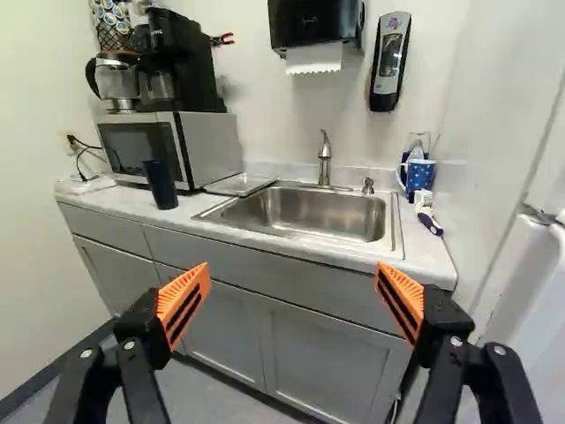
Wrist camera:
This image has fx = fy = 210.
What depth does the camera see the faucet seen at x=324, y=154 at? Round it.
=> The faucet seen at x=324, y=154 sits about 89cm away.
Estimate the dark tumbler seen at x=155, y=170's real width, not how big it looks in the image. Round it.
=> That'd be about 7cm.
Need the closer of the blue mug seen at x=418, y=168 and the microwave seen at x=199, y=145 to the camera.
=> The nearer one is the blue mug.
